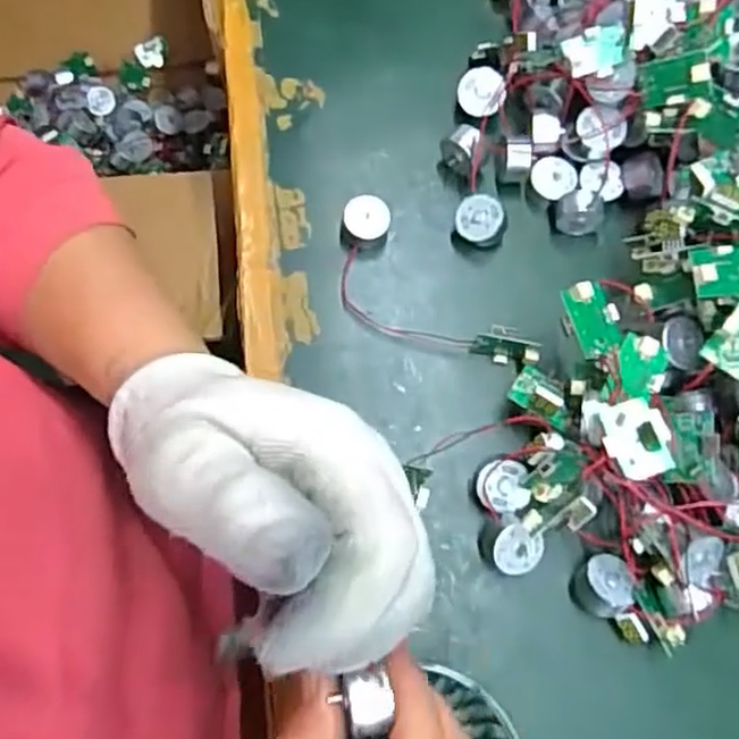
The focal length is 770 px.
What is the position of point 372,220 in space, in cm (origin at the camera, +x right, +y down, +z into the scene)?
(0.2, -7.3, 37.4)

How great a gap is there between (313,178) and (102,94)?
1.147 ft

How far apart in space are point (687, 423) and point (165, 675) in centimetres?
24.5

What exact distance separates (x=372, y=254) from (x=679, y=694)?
0.250 metres

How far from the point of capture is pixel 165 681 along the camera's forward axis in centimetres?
32.0

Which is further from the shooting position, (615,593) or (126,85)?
(126,85)

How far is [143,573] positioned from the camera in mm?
313

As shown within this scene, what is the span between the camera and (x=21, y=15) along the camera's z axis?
0.788 metres

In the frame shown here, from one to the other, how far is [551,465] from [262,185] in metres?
0.201

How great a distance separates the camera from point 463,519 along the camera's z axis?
13.67 inches

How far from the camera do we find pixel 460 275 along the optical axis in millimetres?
396

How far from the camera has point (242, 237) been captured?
1.256 feet

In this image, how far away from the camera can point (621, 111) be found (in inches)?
14.47

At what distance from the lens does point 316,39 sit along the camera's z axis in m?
0.422

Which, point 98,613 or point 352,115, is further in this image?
point 352,115

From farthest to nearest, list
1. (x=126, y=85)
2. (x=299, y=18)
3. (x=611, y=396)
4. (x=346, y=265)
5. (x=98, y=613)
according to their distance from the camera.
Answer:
(x=126, y=85)
(x=299, y=18)
(x=346, y=265)
(x=611, y=396)
(x=98, y=613)

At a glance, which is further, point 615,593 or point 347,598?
point 615,593

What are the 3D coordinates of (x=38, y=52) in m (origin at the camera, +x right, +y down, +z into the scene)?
(-0.357, -0.341, 0.816)

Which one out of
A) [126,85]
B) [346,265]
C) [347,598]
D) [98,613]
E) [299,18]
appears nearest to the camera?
[347,598]

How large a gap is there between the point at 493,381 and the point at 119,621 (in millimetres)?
197

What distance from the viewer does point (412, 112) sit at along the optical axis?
0.412 m

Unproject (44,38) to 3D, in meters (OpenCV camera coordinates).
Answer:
(-0.345, -0.352, 0.805)

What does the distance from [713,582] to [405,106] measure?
10.88 inches
